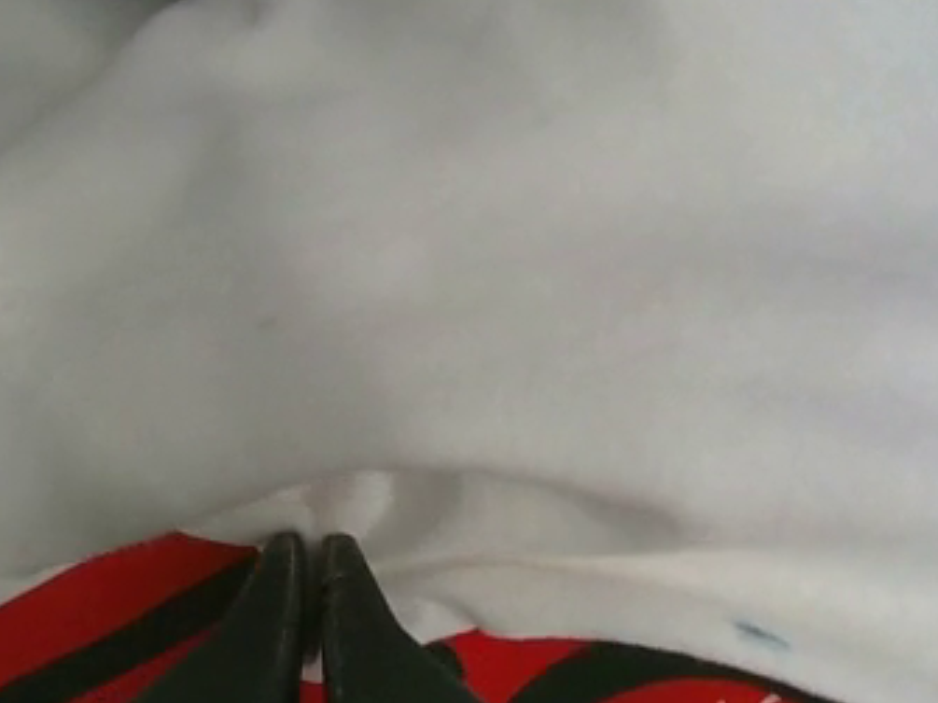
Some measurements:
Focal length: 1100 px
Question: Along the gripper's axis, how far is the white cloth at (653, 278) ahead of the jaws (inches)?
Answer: 1.3 inches

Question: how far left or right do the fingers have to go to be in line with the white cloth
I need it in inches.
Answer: right by 1.9 inches

